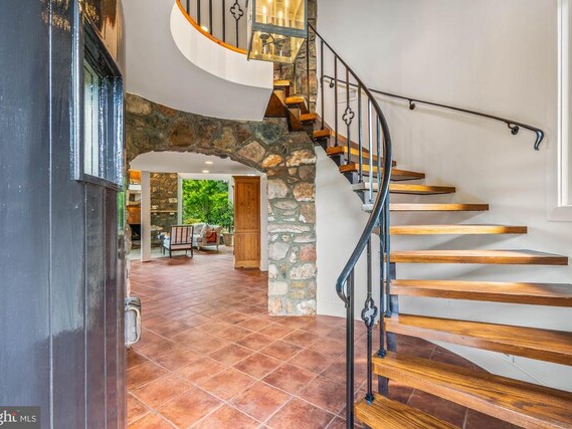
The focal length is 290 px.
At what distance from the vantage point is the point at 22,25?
23.8 inches

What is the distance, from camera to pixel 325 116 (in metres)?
3.56

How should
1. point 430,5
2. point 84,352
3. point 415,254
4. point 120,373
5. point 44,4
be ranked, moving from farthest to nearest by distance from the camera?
point 430,5
point 415,254
point 120,373
point 84,352
point 44,4

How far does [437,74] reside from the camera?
2.60 metres

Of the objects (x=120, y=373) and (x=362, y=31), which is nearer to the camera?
(x=120, y=373)

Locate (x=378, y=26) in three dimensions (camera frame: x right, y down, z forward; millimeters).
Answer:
(1018, -2063, 3142)

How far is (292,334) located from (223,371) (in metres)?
0.83

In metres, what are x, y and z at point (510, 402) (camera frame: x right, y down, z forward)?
(0.86, 0.72, 1.09)

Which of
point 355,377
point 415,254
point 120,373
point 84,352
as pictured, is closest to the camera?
point 84,352

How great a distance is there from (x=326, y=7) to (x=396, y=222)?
273cm

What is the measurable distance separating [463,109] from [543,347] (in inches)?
75.4

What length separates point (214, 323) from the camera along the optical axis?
310cm

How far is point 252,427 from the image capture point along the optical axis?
1593 millimetres

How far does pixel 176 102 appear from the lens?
2.72 meters

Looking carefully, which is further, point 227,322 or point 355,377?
point 227,322

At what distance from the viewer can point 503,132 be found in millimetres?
2048

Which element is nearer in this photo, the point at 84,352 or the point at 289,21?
the point at 84,352

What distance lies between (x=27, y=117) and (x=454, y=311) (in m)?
2.79

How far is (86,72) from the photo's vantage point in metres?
0.98

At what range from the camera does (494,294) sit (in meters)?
1.38

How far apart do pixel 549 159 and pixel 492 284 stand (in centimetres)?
87

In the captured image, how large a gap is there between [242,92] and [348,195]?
57.8 inches

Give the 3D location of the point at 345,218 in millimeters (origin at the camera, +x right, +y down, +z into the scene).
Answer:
(647, 45, 3120)
